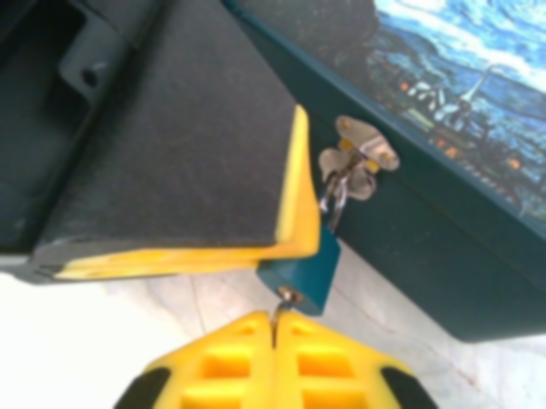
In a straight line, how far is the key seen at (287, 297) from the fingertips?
0.4 inches.
